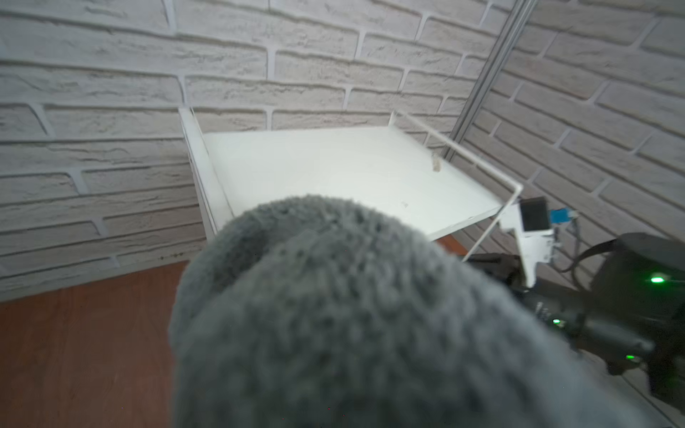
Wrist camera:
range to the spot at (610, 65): 18.7 in.
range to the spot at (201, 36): 13.7 in.
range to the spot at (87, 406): 13.3 in.
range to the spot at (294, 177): 9.0 in.
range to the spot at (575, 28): 20.0 in.
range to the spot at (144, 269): 19.7 in.
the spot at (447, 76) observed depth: 23.1 in.
